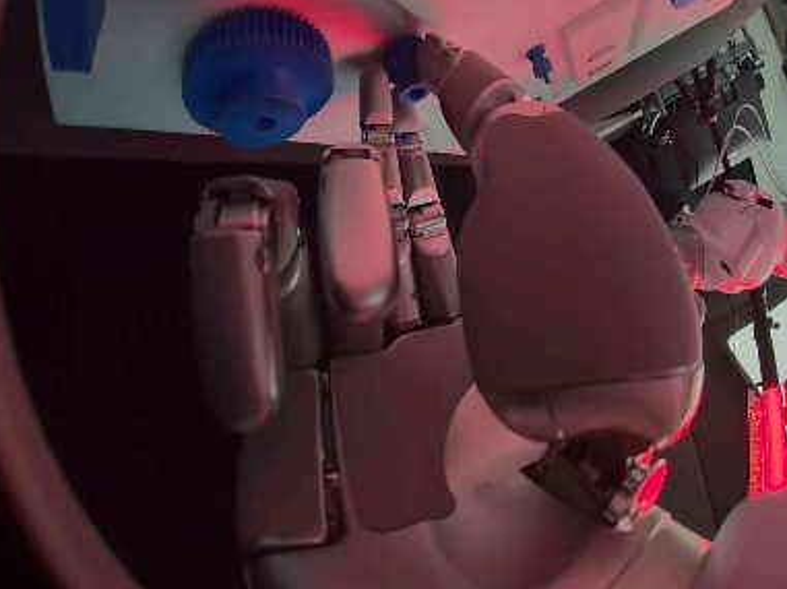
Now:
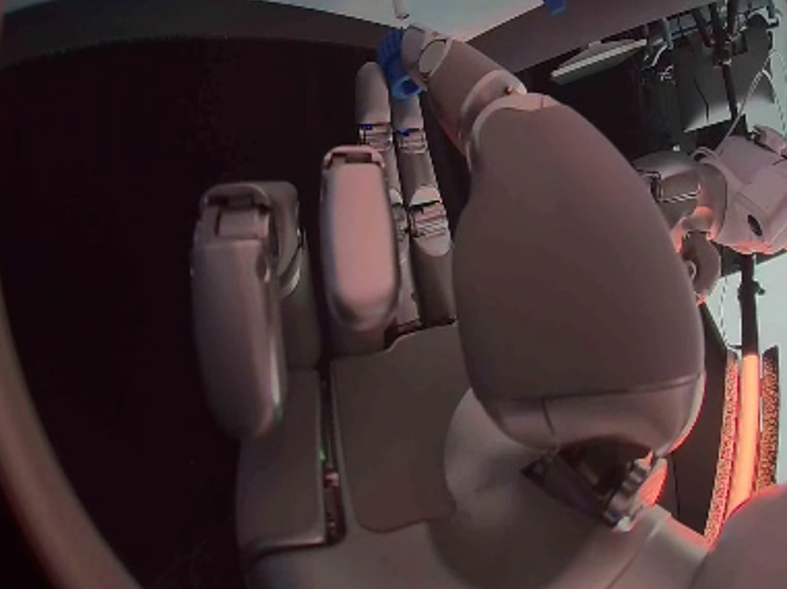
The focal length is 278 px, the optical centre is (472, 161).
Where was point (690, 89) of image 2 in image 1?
[688, 149]
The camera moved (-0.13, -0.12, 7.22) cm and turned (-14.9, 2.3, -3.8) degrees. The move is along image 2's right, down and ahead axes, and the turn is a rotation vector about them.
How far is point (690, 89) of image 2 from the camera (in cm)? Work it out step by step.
In image 1: (688, 149)
Lens distortion: too large to triangulate
Depth by eye ≈ 113.1 cm
